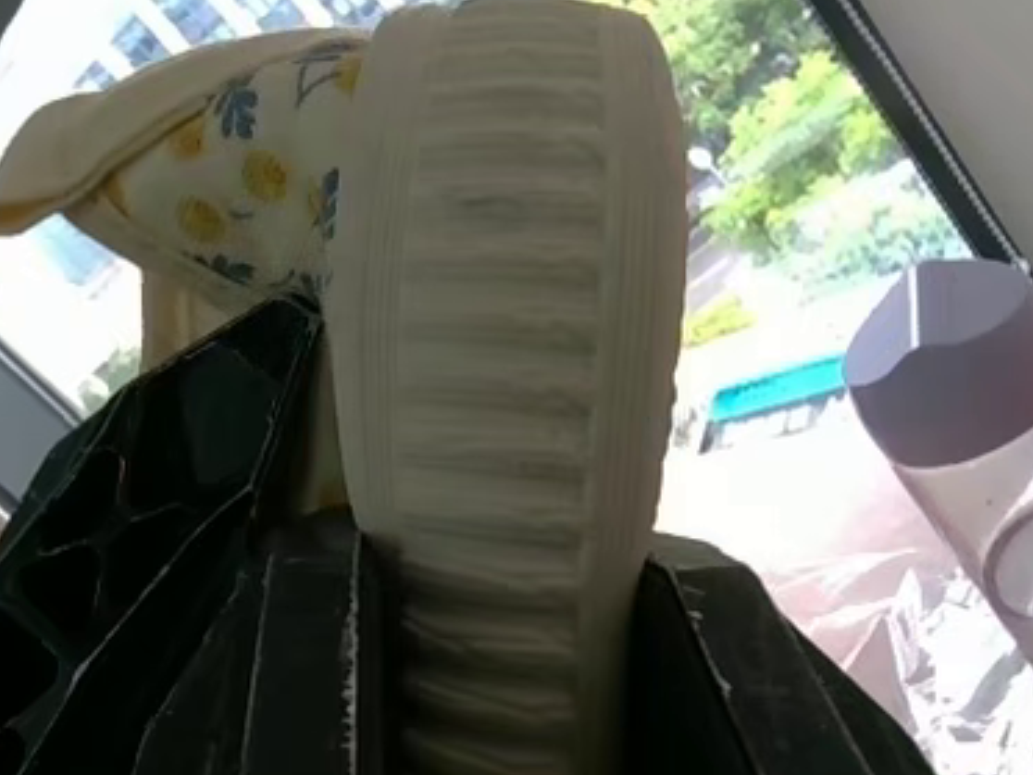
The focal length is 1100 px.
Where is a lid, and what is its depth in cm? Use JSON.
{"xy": [964, 354], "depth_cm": 30.5}
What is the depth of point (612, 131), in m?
0.081
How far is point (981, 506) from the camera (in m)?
0.333
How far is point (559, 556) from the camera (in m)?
0.082
